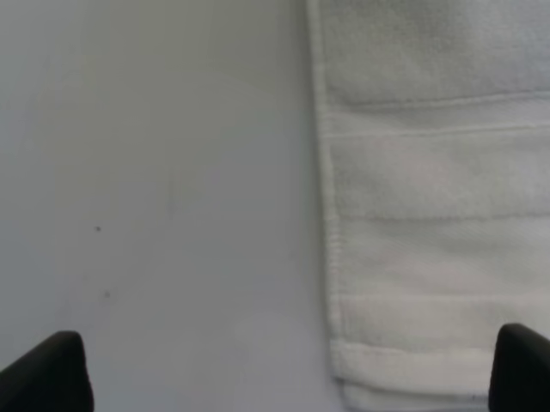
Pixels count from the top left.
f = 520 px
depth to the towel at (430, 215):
179mm
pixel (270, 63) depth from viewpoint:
174mm
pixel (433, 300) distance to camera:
186mm
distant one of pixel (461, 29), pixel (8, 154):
pixel (8, 154)
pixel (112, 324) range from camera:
208mm
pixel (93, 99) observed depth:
185mm
